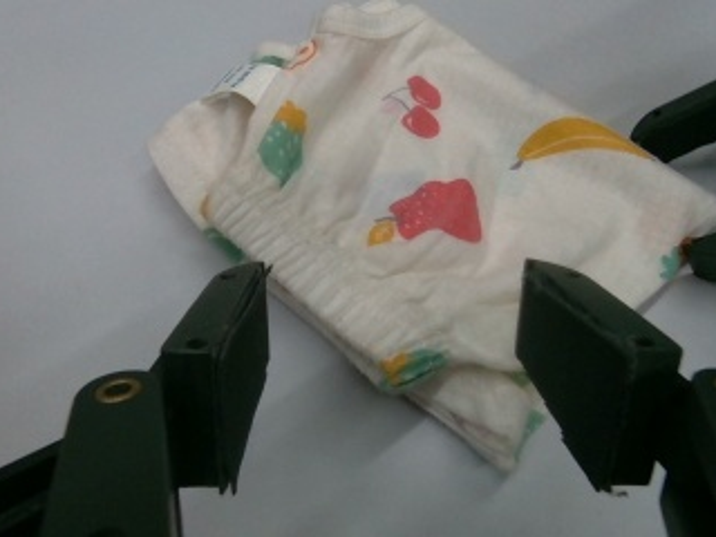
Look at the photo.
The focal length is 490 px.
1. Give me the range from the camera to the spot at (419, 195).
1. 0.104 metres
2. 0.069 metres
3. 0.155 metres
3
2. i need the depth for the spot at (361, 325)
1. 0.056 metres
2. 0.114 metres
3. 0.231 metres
2
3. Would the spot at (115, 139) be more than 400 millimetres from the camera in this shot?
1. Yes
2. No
2
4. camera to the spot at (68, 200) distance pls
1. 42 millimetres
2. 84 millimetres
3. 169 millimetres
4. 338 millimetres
3
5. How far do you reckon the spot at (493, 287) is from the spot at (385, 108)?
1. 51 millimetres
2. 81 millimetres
2
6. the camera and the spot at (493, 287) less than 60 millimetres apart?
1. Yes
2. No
2
